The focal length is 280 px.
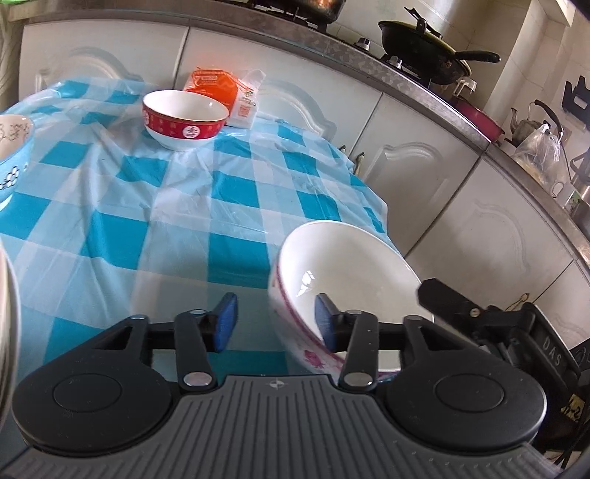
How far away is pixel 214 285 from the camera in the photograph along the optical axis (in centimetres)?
19.7

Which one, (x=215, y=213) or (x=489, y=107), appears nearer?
(x=215, y=213)

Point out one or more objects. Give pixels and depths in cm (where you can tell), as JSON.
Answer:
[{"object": "orange packet", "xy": [214, 86], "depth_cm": 36.9}, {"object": "blue bowl", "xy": [12, 154]}, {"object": "blue-checked table", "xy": [192, 191], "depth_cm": 26.4}, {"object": "red-and-white bowl", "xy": [184, 120], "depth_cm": 26.2}]

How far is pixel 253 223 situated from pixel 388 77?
1.349 feet

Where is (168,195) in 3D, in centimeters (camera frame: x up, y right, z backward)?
(3.6, -10.8, -24.5)

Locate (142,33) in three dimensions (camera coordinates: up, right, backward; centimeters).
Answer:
(34.9, -24.4, -33.7)

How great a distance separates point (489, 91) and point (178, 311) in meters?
1.198

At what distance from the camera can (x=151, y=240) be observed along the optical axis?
0.201 metres

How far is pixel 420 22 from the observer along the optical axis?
0.456 m

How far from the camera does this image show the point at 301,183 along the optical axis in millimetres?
363

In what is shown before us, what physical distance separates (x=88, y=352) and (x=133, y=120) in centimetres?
36.1

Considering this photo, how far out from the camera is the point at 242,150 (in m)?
0.371

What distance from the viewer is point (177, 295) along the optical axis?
0.178 meters

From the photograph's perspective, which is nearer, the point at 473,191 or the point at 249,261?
the point at 249,261

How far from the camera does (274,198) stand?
313 mm

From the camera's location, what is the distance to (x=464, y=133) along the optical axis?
548mm

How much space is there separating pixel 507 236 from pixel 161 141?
30.00 inches

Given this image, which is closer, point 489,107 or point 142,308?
point 142,308
